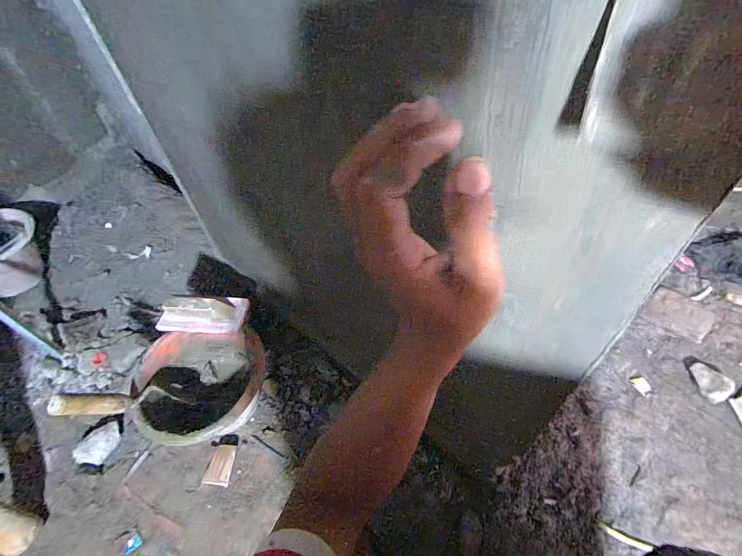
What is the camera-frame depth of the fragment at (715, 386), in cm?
83.2
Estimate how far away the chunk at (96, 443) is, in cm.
82.2
